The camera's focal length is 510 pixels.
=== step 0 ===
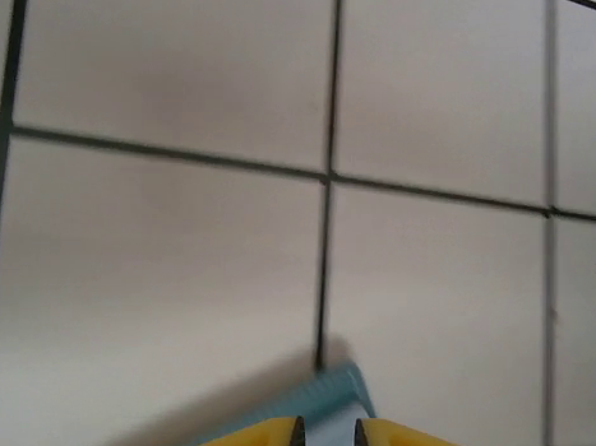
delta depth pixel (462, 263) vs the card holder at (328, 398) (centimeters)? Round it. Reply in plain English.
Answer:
Subtracting the depth of the card holder at (328, 398) from that of pixel (462, 263) gives 3 cm.
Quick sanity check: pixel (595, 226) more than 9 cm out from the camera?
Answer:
yes
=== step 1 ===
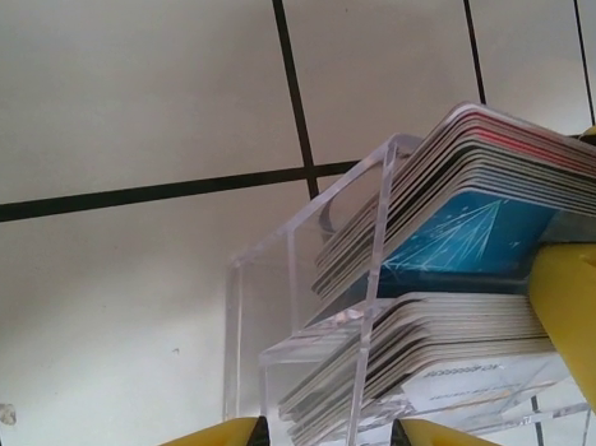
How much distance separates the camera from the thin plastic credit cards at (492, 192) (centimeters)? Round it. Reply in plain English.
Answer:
Seen from the camera, the thin plastic credit cards at (492, 192) lie at a depth of 9 cm.
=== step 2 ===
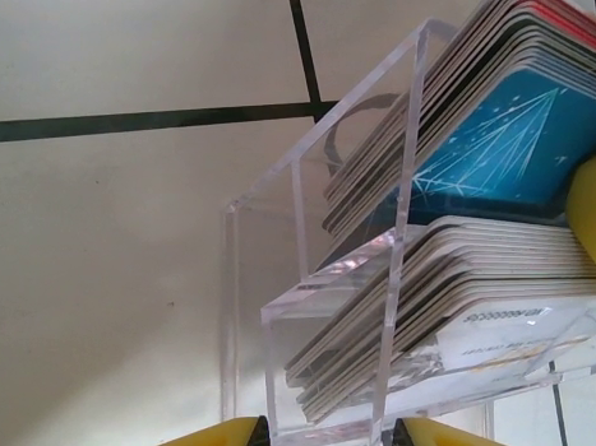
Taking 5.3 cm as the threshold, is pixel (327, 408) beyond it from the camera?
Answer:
yes
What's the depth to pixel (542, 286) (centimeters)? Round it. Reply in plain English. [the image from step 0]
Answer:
The depth at pixel (542, 286) is 20 cm.
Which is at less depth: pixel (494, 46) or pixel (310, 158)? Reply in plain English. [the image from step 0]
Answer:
Of the two, pixel (494, 46) and pixel (310, 158), the one nearest the camera is pixel (310, 158).
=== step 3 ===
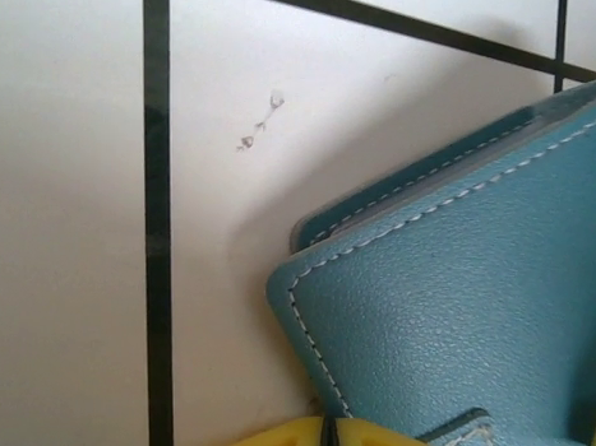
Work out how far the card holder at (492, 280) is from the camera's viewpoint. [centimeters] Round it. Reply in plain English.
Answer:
Measured from the camera, the card holder at (492, 280) is 8 cm away.
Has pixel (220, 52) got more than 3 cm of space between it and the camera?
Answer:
yes
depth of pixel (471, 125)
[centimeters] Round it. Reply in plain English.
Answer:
The picture puts pixel (471, 125) at a depth of 11 cm.
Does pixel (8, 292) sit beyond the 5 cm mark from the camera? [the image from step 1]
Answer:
yes
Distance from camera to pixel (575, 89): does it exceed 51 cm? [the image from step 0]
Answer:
no
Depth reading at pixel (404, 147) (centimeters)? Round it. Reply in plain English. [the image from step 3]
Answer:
The camera is separated from pixel (404, 147) by 10 cm.
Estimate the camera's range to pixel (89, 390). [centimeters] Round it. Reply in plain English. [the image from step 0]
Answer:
The z-distance from the camera to pixel (89, 390) is 15 cm.
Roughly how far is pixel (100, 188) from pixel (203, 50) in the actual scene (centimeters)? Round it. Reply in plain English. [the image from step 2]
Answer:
The direct distance between pixel (100, 188) and pixel (203, 50) works out to 4 cm.
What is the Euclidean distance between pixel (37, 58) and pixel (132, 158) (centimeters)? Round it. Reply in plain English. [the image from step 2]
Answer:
The segment joining pixel (37, 58) and pixel (132, 158) has a length of 3 cm.
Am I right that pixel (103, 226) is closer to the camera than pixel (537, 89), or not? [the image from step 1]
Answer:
yes
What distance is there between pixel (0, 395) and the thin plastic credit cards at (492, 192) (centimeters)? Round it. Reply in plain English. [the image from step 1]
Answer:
From pixel (0, 395) to the thin plastic credit cards at (492, 192) it is 11 cm.
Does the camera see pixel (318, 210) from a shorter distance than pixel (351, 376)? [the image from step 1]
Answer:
no
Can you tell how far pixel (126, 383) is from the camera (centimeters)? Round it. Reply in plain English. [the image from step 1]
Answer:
The camera sees pixel (126, 383) at a depth of 13 cm.
